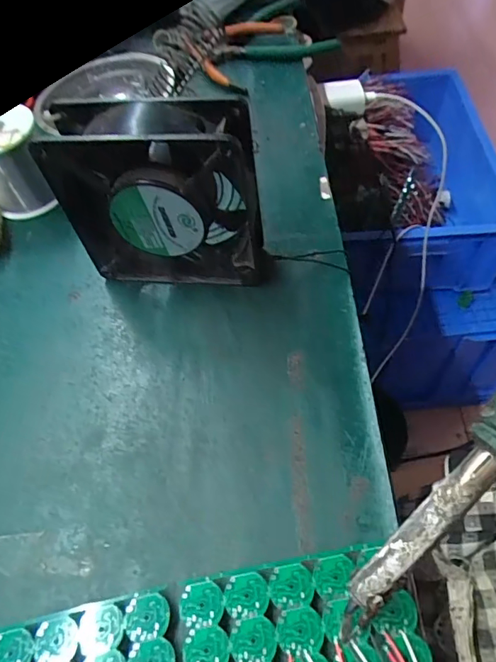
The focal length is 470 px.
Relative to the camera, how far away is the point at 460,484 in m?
0.191

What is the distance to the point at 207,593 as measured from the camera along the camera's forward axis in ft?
0.742

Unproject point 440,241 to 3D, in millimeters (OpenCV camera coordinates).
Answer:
(326, -152, 799)

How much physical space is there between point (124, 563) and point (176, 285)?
0.185 meters

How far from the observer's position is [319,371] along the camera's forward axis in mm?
298

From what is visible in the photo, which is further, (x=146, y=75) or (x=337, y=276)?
(x=146, y=75)

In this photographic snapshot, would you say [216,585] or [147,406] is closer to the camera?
[216,585]

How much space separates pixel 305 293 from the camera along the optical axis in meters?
0.332

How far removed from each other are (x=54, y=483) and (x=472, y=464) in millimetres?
221

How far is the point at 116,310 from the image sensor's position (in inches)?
13.29

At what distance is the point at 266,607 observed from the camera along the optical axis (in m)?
0.222

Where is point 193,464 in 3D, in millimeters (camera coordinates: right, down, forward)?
(-32, 77, 271)

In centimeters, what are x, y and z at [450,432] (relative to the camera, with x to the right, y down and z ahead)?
(48.4, 24.2, 112.7)

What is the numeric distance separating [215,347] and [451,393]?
3.081ft

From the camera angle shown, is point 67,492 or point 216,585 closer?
point 216,585

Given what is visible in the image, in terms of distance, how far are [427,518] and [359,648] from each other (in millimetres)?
71

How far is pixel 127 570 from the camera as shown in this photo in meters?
0.243

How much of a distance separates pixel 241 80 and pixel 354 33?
32.97 inches

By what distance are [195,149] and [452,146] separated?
0.964 meters

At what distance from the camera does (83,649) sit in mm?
219

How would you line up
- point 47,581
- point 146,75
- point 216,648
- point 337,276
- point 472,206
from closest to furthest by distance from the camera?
point 216,648, point 47,581, point 337,276, point 146,75, point 472,206

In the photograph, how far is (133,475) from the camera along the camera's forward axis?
0.270m

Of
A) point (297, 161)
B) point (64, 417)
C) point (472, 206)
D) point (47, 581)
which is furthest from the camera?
point (472, 206)
